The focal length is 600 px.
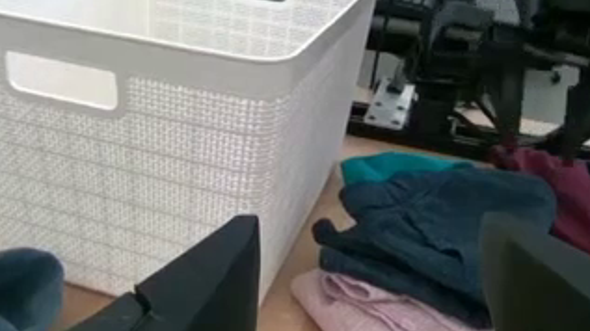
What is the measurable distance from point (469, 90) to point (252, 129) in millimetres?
483

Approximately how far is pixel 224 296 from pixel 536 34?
1.350ft

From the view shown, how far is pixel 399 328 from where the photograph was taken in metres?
0.411

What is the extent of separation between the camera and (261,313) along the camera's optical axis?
0.475m

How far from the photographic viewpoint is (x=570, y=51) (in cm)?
43.4

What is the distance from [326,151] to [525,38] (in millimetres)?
223

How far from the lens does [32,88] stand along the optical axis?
401 millimetres

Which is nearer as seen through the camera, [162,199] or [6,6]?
[162,199]

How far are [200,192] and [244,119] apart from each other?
65 millimetres

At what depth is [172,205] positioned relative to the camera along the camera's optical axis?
406 mm

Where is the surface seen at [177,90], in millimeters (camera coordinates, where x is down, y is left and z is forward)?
(-45, 70, 359)

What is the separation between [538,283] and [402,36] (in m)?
1.013

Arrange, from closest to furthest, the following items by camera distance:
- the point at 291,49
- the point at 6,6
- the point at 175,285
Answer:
the point at 175,285
the point at 6,6
the point at 291,49

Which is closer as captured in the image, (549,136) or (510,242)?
(510,242)

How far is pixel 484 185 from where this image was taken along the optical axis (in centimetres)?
49.1

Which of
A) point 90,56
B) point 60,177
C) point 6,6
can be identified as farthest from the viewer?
point 6,6

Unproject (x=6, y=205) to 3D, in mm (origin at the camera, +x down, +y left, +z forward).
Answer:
(29, 215, 456)

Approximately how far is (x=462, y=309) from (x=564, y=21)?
0.720 feet

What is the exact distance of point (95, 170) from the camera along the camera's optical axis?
411 mm

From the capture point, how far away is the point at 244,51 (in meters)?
0.718

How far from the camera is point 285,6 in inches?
26.96

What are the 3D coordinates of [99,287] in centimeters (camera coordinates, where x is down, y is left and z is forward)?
(9.3, 14.9, 47.0)

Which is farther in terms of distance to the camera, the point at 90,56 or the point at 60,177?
the point at 60,177
